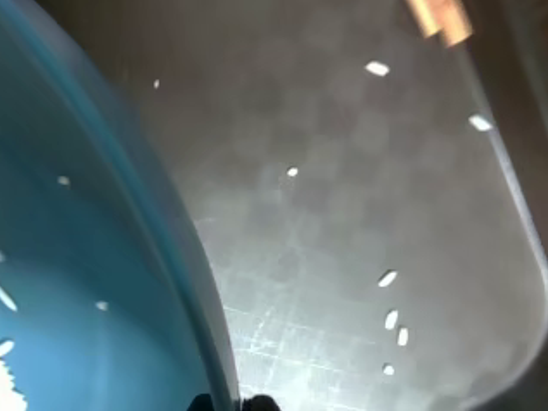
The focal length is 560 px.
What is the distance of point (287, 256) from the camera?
0.609 feet

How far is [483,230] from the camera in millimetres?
201

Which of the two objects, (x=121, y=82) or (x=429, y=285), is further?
(x=429, y=285)

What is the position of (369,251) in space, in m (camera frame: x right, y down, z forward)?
(0.031, 0.016, 0.192)

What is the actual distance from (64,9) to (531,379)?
0.665 feet

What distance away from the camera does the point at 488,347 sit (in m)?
0.209

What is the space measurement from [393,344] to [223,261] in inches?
2.69

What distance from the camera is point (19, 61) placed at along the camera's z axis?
0.363 feet

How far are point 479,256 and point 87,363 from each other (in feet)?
0.454

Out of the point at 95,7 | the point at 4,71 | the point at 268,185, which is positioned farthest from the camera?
the point at 268,185

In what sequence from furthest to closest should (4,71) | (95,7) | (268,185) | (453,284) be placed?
(453,284)
(268,185)
(95,7)
(4,71)

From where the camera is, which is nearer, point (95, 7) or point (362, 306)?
point (95, 7)

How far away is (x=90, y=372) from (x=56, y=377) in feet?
0.038

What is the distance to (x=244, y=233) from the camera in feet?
0.594

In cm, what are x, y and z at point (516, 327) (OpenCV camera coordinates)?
(8.8, 4.5, 21.0)

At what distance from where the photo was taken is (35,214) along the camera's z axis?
0.405 feet

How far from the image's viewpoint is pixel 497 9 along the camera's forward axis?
0.183 metres

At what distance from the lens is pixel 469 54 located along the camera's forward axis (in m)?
0.189

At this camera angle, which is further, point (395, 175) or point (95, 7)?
point (395, 175)

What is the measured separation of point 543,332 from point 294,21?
0.144 metres

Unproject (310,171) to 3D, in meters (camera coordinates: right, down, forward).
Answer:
(0.011, -0.011, 0.183)

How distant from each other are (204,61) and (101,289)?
0.080m

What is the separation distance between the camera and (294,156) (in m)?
0.181
